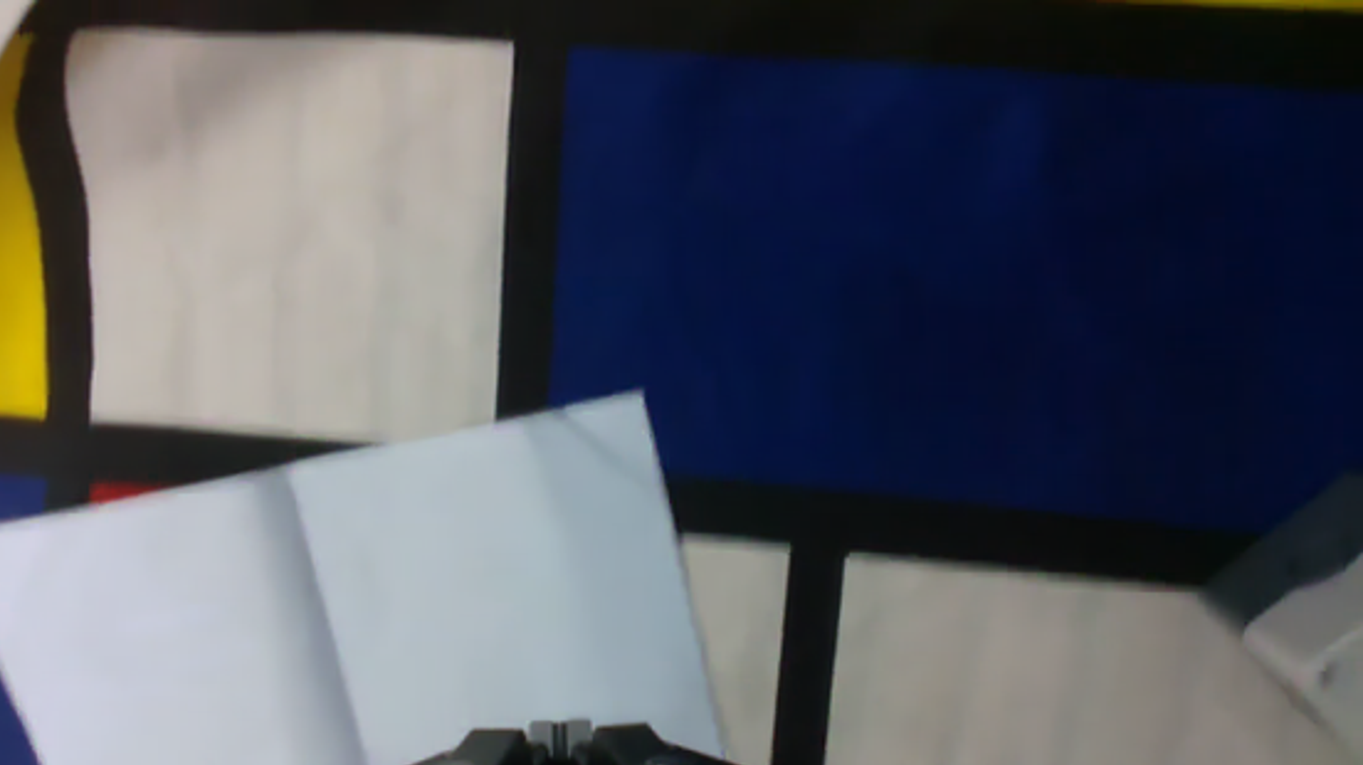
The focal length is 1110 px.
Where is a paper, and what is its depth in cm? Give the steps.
Pixel: (267, 628)
Opposite edges: (22, 716), (679, 567)
Size in the image = √((679 − 22)² + (716 − 567)²) = 674 px
Actual size ≈ 29.0 cm
Distance from the camera = focal length × actual size / size in the image = 1110 × 29.0 / 674 = 47.8 cm
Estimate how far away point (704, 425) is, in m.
0.425
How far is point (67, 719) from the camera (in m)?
0.479
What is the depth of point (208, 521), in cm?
45.5
